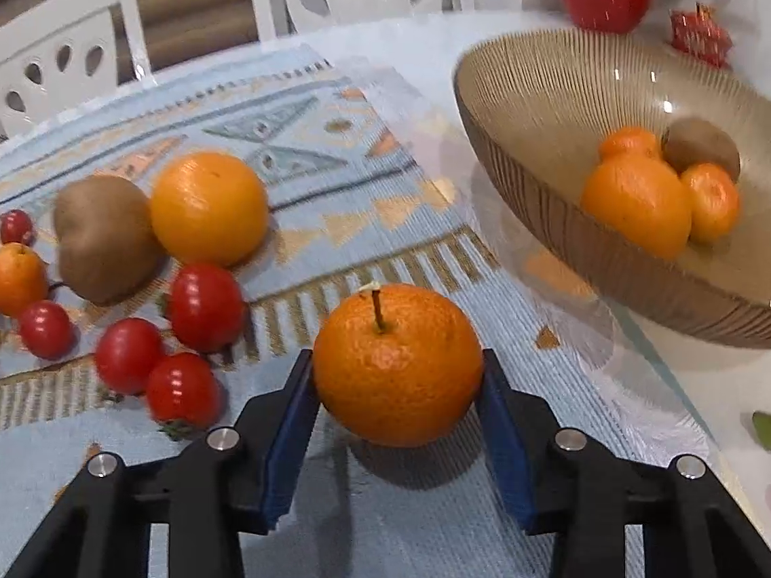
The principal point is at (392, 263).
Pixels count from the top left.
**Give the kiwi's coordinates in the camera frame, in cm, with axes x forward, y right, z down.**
(20.3, 19.1, -6.8)

